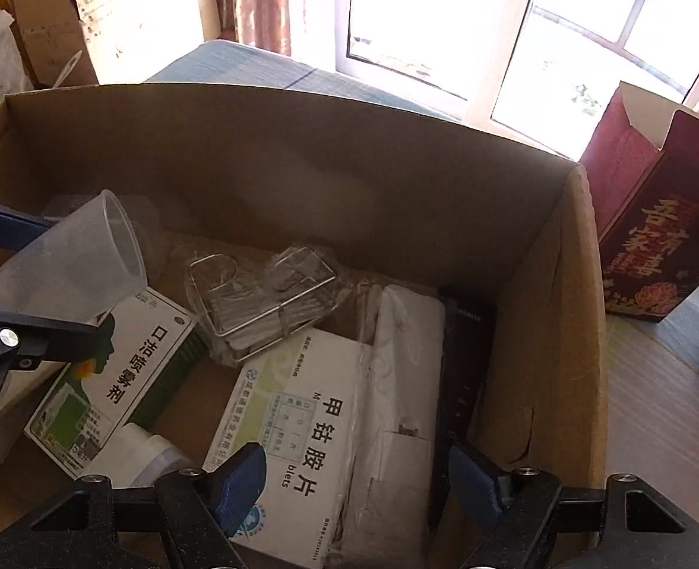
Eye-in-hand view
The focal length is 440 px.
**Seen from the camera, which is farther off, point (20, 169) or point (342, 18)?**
Checking point (20, 169) against point (342, 18), the farther from the camera turns out to be point (342, 18).

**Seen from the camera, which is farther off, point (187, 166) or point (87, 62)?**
Checking point (187, 166) against point (87, 62), the farther from the camera turns out to be point (87, 62).

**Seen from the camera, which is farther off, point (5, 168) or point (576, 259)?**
Checking point (5, 168) against point (576, 259), the farther from the camera turns out to be point (5, 168).

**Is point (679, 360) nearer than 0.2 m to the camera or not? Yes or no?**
no

